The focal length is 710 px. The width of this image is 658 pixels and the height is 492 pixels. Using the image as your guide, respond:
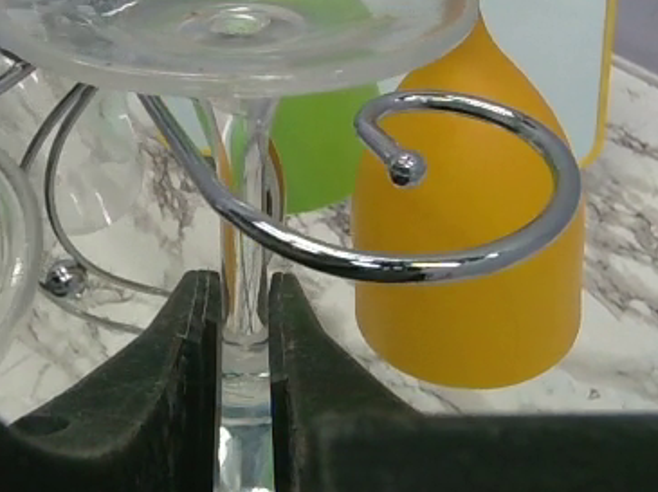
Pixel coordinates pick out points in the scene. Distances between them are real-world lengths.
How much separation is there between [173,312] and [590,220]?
47.8 centimetres

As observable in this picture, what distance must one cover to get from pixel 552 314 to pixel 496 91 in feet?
0.25

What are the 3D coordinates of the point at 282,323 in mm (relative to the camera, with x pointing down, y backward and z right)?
(12, -110, -7)

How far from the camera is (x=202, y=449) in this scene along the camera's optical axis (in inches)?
3.89

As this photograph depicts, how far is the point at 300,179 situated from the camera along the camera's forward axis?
300 millimetres

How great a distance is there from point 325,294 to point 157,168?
0.20 m

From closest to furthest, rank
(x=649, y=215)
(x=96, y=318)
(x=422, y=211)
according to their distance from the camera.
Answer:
(x=422, y=211), (x=96, y=318), (x=649, y=215)

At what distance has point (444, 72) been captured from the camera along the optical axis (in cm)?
21.0

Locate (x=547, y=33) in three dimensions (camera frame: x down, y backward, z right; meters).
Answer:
(-0.155, -0.517, 0.158)

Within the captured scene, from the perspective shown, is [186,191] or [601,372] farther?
[186,191]

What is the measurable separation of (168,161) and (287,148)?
1.104 ft

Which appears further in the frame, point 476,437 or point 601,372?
point 601,372

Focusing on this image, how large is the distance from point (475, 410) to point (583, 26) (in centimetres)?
28.3

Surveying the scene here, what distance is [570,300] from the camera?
0.24 metres

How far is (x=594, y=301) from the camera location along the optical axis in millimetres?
491

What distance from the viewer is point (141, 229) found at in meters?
0.55

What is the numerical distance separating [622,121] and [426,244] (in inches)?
17.91

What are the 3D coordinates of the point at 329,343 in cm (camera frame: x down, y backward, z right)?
(1.4, -10.2, 0.0)

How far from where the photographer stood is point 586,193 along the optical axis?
0.56m

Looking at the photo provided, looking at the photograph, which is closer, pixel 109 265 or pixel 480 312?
pixel 480 312

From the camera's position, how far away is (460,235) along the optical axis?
0.22m

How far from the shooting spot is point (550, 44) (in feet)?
1.70

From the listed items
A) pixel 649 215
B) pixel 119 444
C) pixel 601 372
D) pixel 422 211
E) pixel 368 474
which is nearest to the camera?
pixel 368 474
